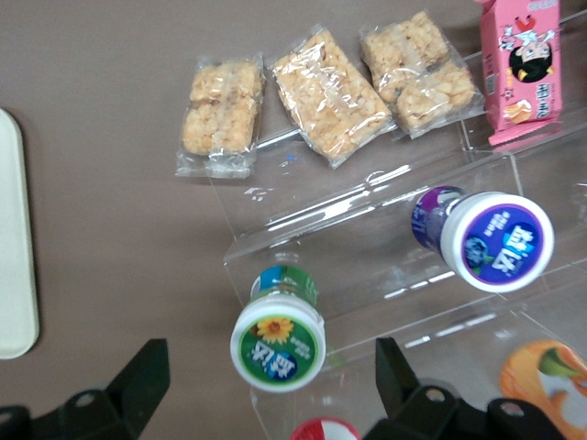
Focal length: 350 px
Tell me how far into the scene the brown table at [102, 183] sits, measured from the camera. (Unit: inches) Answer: 14.1
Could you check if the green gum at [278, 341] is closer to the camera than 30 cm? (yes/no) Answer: yes
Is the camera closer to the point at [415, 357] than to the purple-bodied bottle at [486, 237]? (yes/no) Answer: no
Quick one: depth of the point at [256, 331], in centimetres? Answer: 19.7
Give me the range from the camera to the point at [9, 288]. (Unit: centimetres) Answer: 37.3
